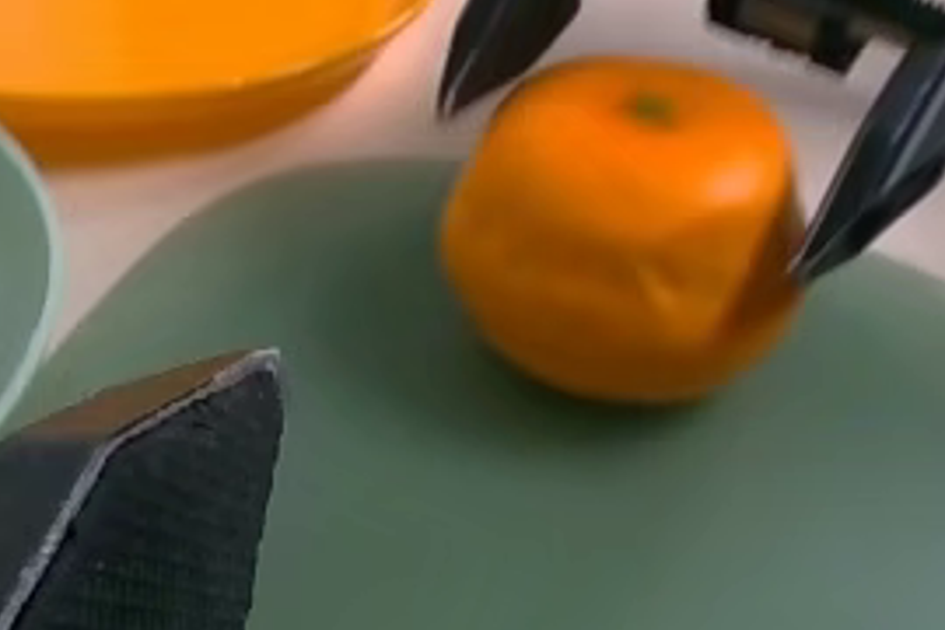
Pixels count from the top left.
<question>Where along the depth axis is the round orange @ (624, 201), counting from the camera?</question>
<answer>In this image, the depth of the round orange @ (624, 201) is roughly 24.8 centimeters.</answer>
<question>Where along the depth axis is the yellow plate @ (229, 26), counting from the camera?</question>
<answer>In this image, the depth of the yellow plate @ (229, 26) is roughly 37.7 centimeters.</answer>
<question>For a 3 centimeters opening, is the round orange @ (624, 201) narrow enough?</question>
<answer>nope</answer>
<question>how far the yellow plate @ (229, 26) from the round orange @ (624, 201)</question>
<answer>distance from the yellow plate @ (229, 26) to the round orange @ (624, 201) is roughly 17.8 centimeters</answer>
